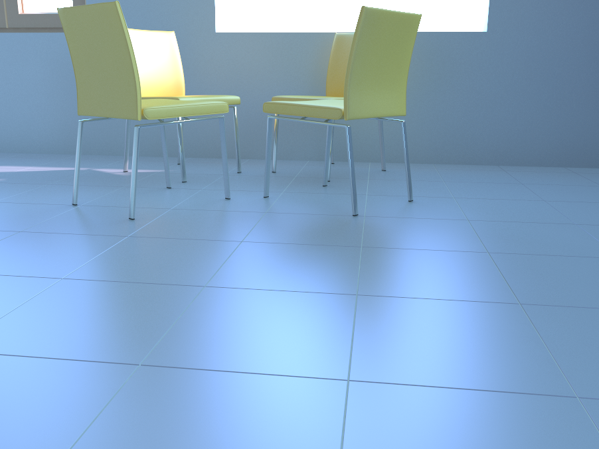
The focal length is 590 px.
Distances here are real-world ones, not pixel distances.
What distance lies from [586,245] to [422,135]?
1.66 meters

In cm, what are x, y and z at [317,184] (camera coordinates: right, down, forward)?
(8, -18, 268)

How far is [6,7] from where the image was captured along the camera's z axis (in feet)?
11.4

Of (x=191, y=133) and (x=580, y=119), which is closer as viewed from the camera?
(x=580, y=119)

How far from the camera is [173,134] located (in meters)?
3.48

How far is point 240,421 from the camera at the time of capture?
836 mm

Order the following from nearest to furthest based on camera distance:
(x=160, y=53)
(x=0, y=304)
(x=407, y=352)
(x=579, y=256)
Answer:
(x=407, y=352) → (x=0, y=304) → (x=579, y=256) → (x=160, y=53)

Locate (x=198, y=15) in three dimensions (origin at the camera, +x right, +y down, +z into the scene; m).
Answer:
(-0.56, -1.17, 3.30)

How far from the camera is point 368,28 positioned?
195 cm

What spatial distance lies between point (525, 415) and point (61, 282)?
1046 millimetres

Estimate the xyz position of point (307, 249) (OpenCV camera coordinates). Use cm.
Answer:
(2, 7, 167)

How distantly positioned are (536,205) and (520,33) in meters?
1.29

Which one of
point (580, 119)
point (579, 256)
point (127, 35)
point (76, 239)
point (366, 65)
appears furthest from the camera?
point (580, 119)

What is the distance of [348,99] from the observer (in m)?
2.01

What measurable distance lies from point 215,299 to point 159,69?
1994 mm

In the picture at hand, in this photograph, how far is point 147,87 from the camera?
115 inches

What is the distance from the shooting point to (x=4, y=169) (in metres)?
3.02

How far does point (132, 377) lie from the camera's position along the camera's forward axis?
0.95m

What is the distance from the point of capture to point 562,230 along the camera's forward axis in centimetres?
190

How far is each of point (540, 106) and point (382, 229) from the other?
5.83ft

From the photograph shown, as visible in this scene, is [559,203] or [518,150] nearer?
[559,203]

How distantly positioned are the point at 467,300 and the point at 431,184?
57.9 inches
